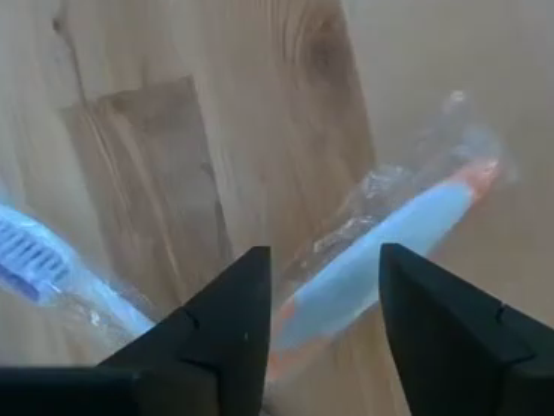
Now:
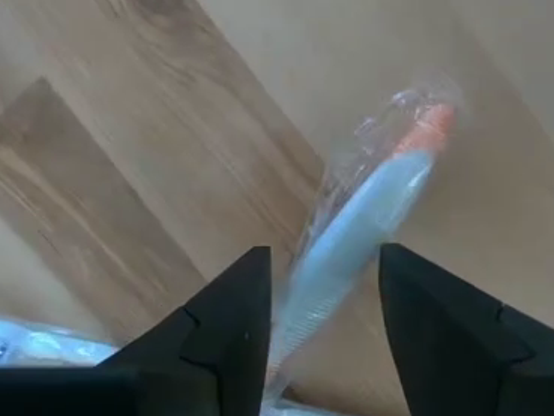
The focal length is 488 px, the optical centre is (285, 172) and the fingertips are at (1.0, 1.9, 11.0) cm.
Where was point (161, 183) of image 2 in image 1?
[249, 215]
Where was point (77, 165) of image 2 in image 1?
[180, 163]
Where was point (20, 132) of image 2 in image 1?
[144, 113]
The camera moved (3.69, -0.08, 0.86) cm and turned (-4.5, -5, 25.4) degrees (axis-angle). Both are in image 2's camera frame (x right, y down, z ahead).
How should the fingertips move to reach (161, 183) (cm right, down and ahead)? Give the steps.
In image 1: (249, 215)
Lens distortion: small
Corrected for the turn = (249, 215) rotated by (4.5, 5, -25.4) degrees = (304, 180)
Shift in x = 304 - 161 = 143 px
Pixels from centre = 304 - 285 = 19 px
Depth = (focal length · move right - pixels from centre · move ahead) / shift = (488 · 3.69 - 19 · 0.86) / 143 = (1800.72 - 16.34) / 143 = 1784.38 / 143 = 12.5 cm
Right of the camera = (x - centre x) · depth / focal length = (161 - 285) · 12.5 / 488 = -3.2 cm
Down from the camera = (y - centre y) · depth / focal length = (183 - 172) · 12.5 / 488 = 0.3 cm
From the fingertips = (right, down, depth) - fingertips = (-3.2, 0.3, 12.5) - (1.0, 1.9, 11.0) = (-4.2, -1.6, 1.5) cm
If I closed now, would that point be between the fingertips? no
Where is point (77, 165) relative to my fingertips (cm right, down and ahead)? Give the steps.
In image 1: (180, 163)
Lens distortion: small
Corrected for the turn = (180, 163) rotated by (4.5, 5, -25.4) degrees = (220, 162)
Shift in x = 220 - 77 = 143 px
Pixels from centre = 220 - 285 = -65 px
Depth = (focal length · move right - pixels from centre · move ahead) / shift = (488 · 3.69 - (-65) · 0.86) / 143 = (1800.72 - (-55.9)) / 143 = 1856.62 / 143 = 13.0 cm
Right of the camera = (x - centre x) · depth / focal length = (77 - 285) · 13.0 / 488 = -5.5 cm
Down from the camera = (y - centre y) · depth / focal length = (165 - 172) · 13.0 / 488 = -0.2 cm
From the fingertips = (right, down, depth) - fingertips = (-5.5, -0.2, 13.0) - (1.0, 1.9, 11.0) = (-6.5, -2.1, 2.0) cm
If I closed now, would that point be between the fingertips? no
